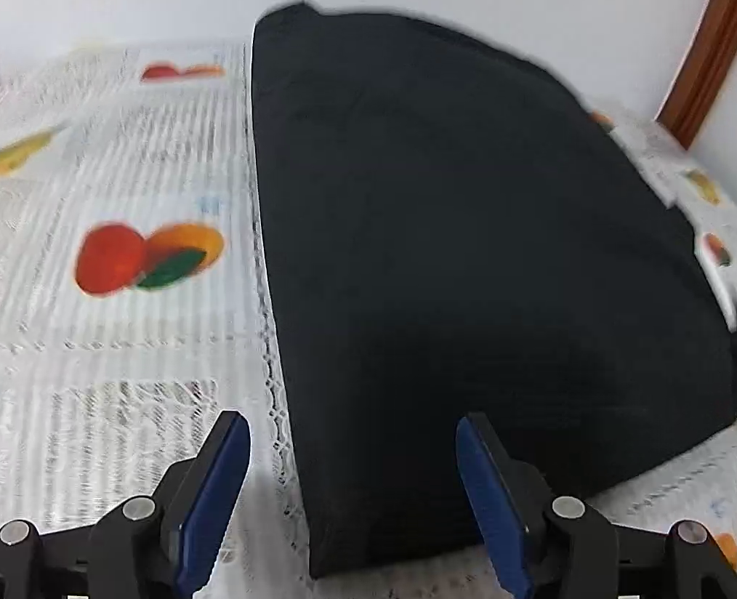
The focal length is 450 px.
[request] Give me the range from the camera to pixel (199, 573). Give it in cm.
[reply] 6.8 cm.
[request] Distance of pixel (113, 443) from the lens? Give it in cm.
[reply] 15.3 cm.
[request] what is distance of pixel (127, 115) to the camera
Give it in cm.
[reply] 30.0 cm.
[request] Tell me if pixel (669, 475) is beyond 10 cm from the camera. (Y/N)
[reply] Y.
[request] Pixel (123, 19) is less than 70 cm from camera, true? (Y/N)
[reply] Y.
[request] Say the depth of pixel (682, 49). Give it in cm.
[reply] 48.0 cm.
